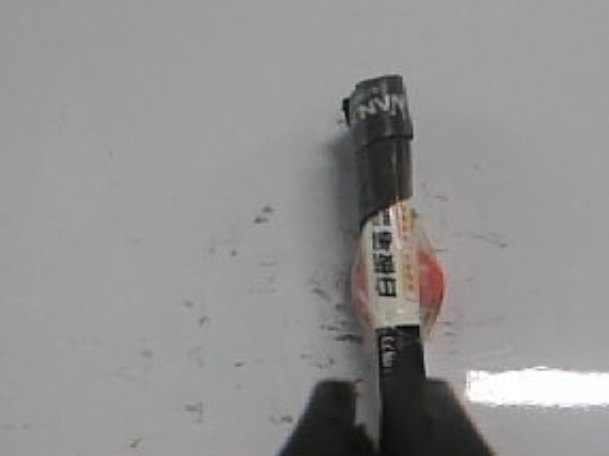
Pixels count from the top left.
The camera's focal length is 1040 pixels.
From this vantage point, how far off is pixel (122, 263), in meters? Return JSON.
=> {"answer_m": 0.351}
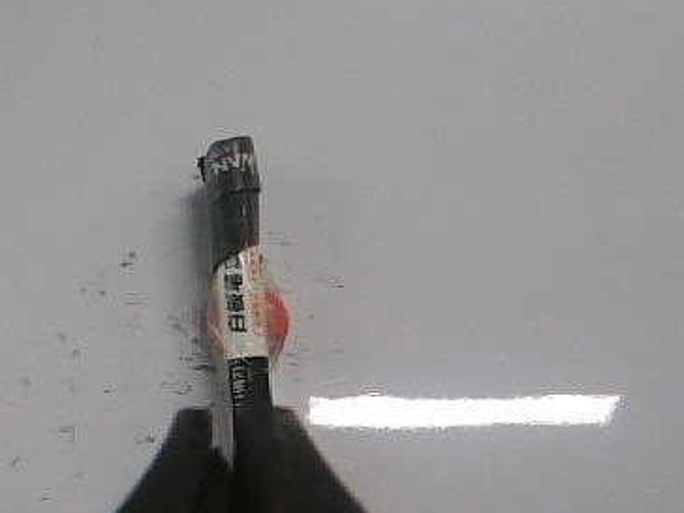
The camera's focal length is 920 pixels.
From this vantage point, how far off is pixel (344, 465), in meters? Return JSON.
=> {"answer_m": 0.334}
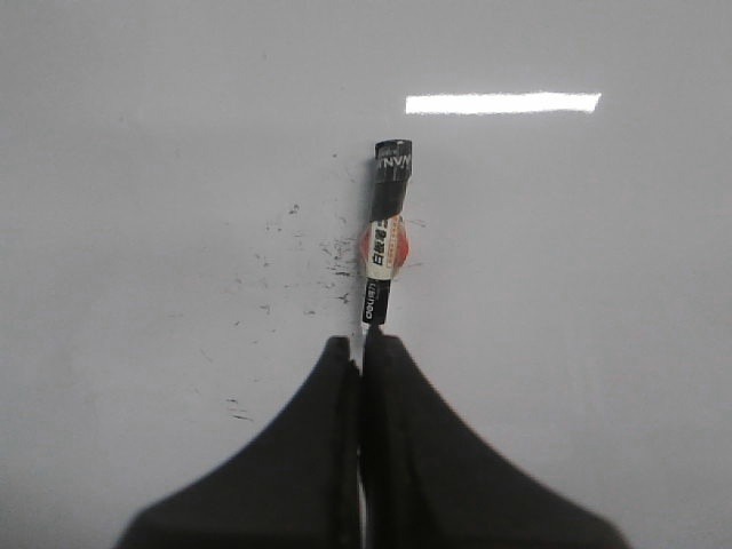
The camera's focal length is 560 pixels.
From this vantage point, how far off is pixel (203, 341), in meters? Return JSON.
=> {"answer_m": 0.362}
